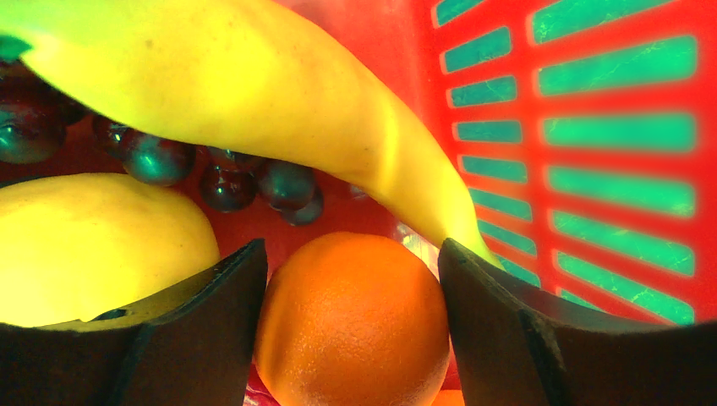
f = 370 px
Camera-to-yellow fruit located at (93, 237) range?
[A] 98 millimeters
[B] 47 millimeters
A
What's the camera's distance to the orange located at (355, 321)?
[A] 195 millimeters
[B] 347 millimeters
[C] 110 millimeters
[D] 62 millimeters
C
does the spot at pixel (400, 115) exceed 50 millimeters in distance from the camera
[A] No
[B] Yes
B
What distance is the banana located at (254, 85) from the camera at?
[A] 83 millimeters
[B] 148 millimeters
A
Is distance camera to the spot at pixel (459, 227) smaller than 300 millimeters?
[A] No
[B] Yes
B
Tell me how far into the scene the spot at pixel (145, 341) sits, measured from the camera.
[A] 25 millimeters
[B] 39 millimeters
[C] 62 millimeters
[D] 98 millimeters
C
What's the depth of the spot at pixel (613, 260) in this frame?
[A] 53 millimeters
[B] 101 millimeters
B
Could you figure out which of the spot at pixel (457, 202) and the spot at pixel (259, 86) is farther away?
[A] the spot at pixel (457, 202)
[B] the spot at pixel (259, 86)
A
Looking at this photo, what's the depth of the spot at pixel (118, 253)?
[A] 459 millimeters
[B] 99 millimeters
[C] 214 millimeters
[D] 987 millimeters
B
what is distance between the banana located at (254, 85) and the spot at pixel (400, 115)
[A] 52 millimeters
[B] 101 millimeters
A
